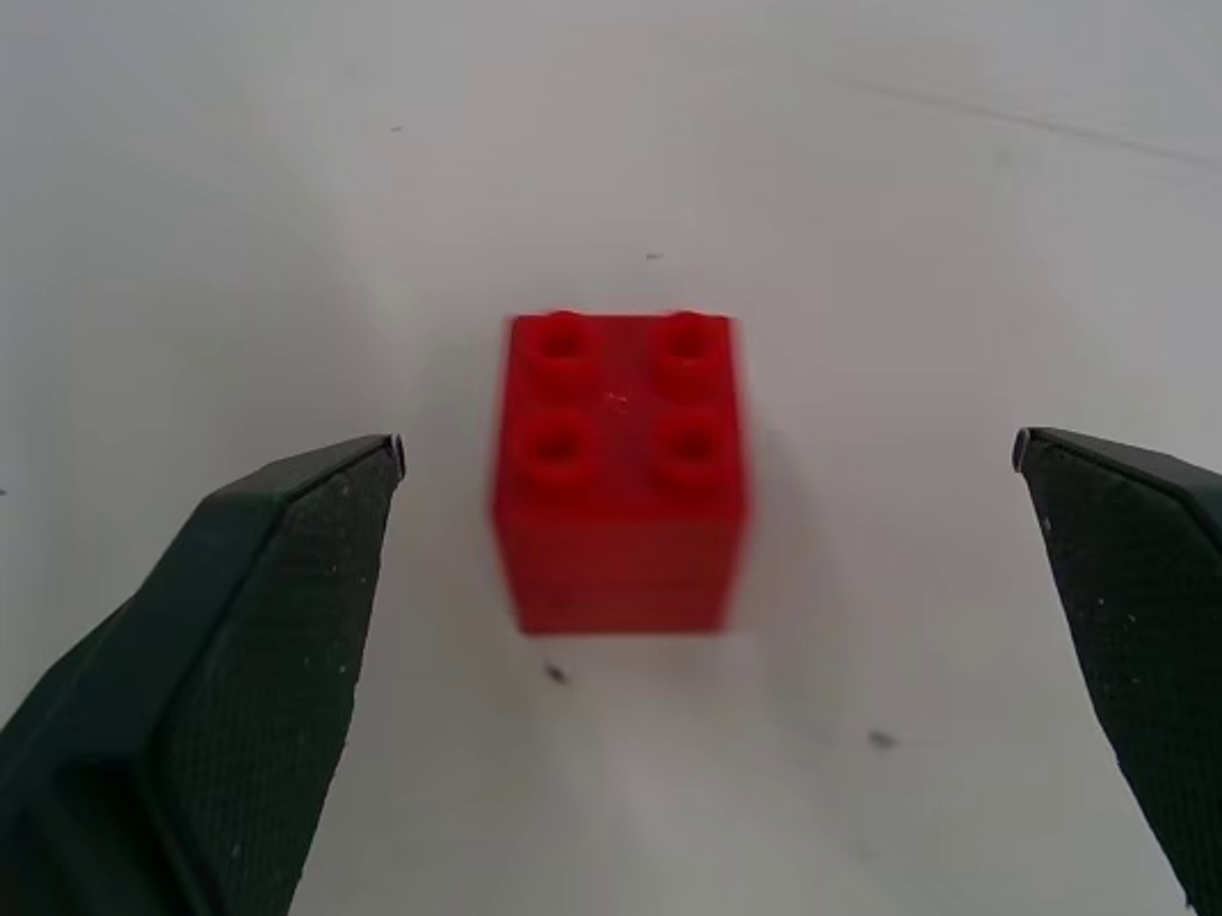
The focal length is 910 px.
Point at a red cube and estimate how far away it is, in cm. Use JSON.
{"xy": [624, 467], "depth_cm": 11.3}
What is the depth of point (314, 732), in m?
0.076
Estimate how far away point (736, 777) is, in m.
0.124
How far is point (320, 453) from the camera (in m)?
0.090
